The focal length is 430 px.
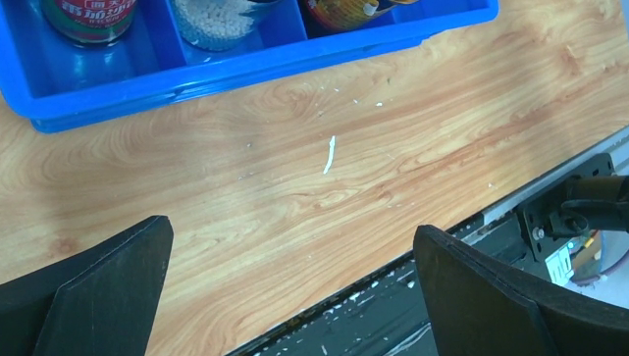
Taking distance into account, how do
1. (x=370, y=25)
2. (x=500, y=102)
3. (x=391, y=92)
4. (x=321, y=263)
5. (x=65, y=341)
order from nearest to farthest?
(x=65, y=341), (x=370, y=25), (x=321, y=263), (x=391, y=92), (x=500, y=102)

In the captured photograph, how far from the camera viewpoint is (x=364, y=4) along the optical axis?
0.262 m

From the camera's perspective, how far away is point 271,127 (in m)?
0.332

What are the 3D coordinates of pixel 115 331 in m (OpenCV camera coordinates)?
(-0.050, 0.039, 0.103)

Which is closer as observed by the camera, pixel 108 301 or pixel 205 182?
pixel 108 301

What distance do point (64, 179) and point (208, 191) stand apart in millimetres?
94

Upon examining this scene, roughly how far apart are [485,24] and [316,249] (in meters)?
0.316

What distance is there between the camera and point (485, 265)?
0.101 m

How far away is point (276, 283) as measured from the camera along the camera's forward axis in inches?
12.96

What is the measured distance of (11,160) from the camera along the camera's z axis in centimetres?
24.3

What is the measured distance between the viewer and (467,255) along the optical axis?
108 millimetres

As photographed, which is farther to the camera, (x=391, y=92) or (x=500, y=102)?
(x=500, y=102)

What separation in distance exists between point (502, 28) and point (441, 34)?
0.101 metres

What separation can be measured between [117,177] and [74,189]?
0.027 meters

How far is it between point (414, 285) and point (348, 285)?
7.0 cm

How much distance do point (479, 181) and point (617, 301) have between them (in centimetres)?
31.1

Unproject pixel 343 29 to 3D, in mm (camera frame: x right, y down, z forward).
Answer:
(20, -104, 297)

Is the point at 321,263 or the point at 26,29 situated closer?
the point at 26,29

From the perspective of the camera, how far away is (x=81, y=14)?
21.0cm

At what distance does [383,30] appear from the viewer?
27.9cm

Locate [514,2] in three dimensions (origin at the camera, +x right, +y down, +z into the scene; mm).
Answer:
(231, -203, 497)

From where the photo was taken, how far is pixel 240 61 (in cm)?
22.8

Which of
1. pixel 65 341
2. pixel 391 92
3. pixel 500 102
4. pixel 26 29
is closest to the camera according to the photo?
pixel 65 341
